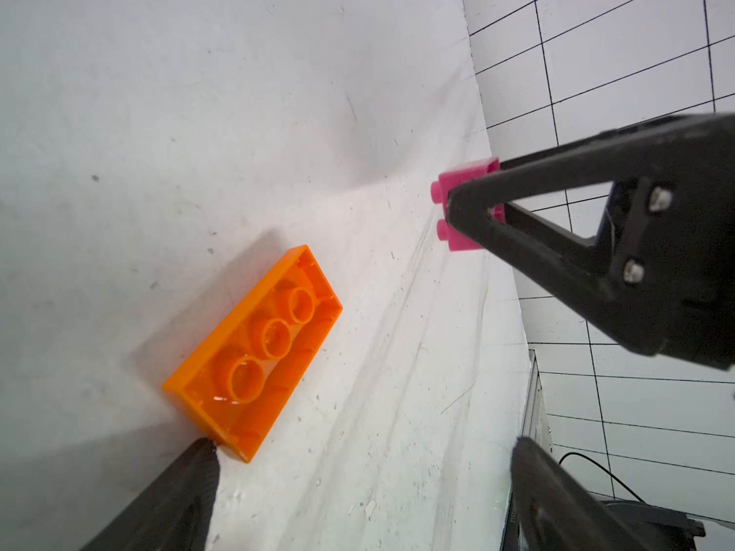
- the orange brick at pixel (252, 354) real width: 3 cm
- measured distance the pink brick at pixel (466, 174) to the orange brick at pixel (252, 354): 11 cm
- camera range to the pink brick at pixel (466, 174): 14 cm
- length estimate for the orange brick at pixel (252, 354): 6 cm
